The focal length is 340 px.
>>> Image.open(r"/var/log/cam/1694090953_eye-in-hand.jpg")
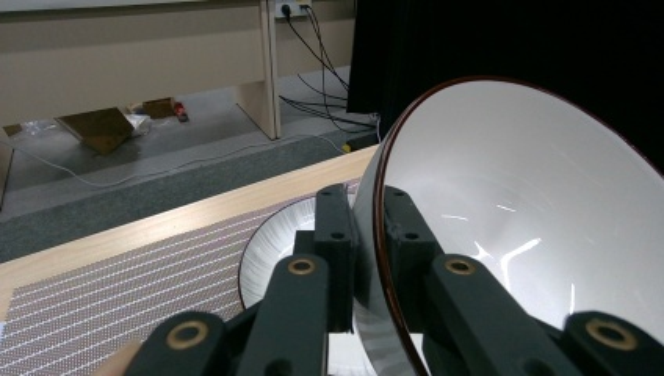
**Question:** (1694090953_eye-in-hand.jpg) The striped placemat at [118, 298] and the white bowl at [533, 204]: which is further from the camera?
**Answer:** striped placemat

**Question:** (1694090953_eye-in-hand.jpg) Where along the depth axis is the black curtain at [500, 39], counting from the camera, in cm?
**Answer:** 111.2

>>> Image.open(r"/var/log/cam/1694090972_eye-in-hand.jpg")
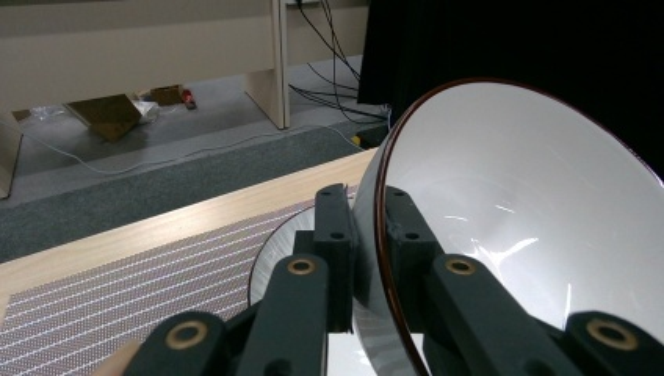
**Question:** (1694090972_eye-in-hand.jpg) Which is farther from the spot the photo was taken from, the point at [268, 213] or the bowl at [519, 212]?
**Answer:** point at [268, 213]

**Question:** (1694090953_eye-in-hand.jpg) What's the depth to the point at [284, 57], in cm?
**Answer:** 159.5

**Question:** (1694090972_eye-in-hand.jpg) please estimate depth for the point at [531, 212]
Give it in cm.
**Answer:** 17.5

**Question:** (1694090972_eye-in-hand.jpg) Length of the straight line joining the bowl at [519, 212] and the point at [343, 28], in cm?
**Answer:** 162.4

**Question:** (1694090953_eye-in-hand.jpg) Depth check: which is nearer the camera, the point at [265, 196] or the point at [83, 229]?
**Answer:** point at [265, 196]

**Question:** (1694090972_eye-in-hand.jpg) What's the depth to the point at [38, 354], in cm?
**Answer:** 23.4

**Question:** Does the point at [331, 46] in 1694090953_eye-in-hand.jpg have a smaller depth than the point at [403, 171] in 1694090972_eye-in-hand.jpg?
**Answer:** No.

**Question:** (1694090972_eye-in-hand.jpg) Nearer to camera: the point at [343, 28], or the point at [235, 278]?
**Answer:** point at [235, 278]

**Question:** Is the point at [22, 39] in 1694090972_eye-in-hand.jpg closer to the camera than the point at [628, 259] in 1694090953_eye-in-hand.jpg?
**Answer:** No.

